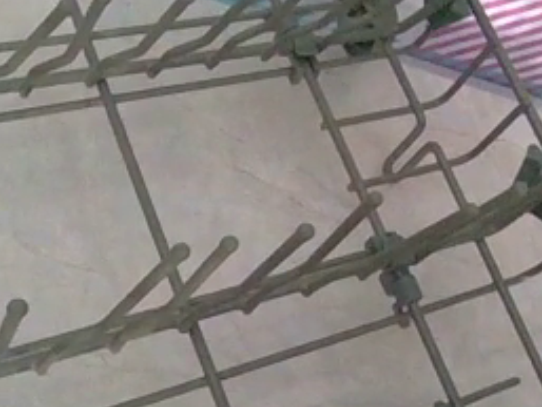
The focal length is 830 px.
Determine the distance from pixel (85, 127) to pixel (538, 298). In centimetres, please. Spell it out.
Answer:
twenty-two centimetres
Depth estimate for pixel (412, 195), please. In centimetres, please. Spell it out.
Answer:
thirty-nine centimetres
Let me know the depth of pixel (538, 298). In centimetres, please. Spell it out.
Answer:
forty centimetres
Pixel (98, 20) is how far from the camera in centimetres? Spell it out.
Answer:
thirty-eight centimetres
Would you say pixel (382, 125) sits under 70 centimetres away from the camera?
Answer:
yes
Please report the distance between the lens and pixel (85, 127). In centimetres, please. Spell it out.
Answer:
thirty-six centimetres
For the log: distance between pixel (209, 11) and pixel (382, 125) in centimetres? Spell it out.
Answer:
ten centimetres
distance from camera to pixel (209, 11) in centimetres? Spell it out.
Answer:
forty-one centimetres
